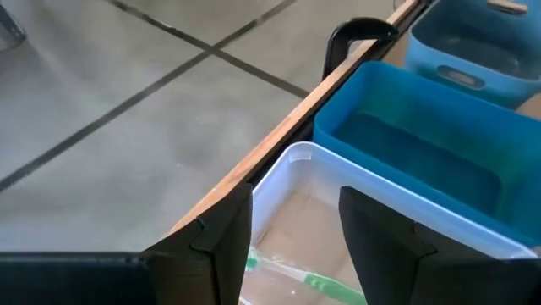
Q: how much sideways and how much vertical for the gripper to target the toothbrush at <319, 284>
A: 1 inch to the right and 4 inches down
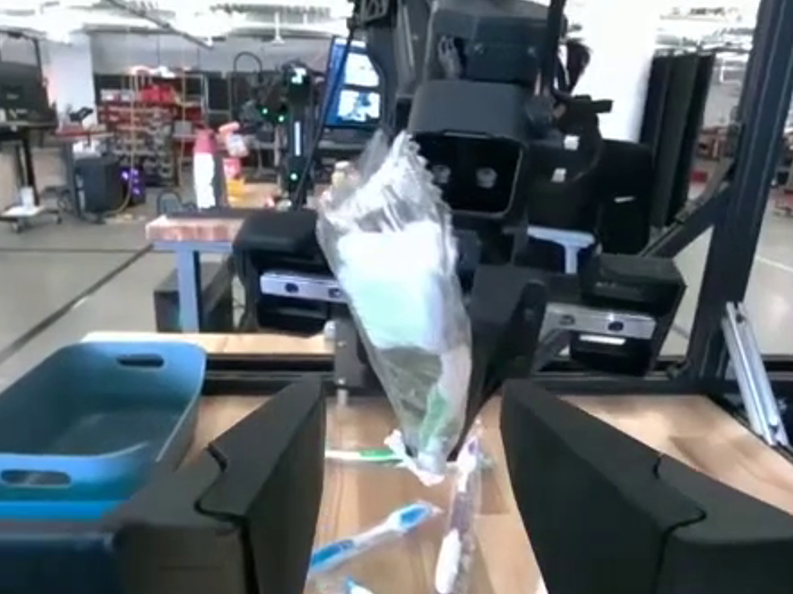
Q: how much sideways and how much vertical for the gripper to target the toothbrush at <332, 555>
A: 1 inch to the left and 10 inches down
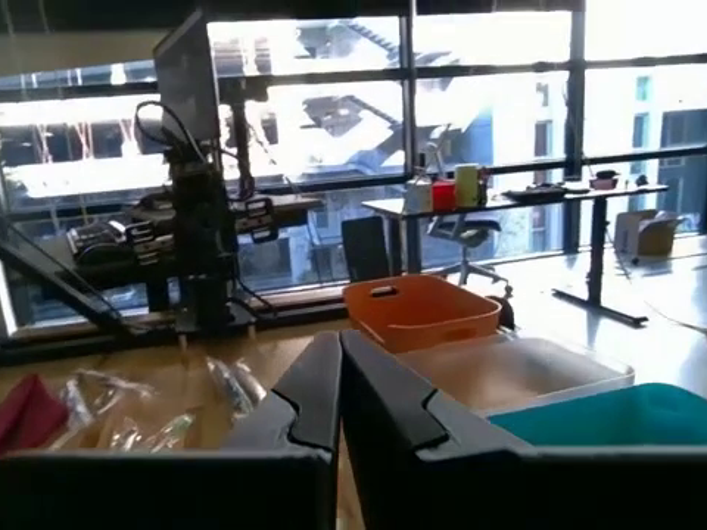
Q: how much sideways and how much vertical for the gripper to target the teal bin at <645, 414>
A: 10 inches to the right and 7 inches down
